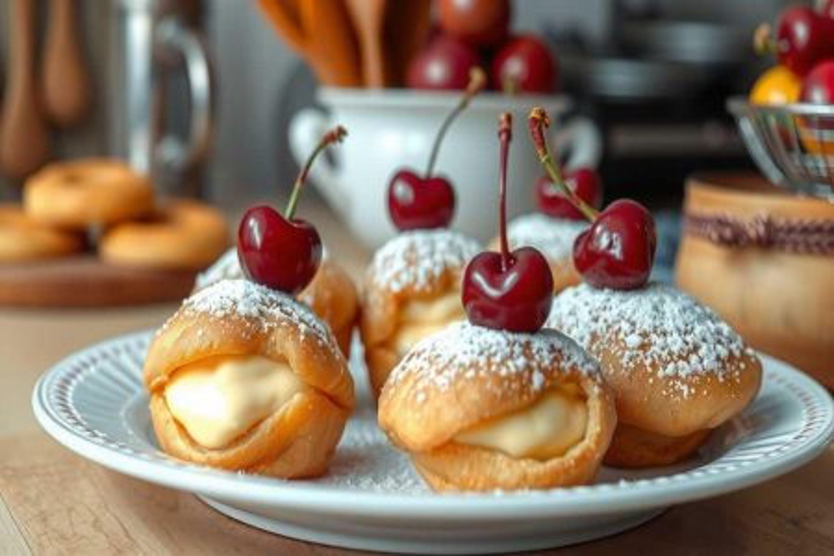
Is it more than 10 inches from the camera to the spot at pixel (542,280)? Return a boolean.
true
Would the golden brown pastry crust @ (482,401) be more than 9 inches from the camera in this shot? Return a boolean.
true
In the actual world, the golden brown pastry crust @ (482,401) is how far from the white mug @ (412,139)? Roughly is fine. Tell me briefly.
Between the golden brown pastry crust @ (482,401) and the white mug @ (412,139), the distance is 15 inches.
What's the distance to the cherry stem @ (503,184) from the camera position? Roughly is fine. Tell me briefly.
The cherry stem @ (503,184) has a depth from the camera of 23 inches.
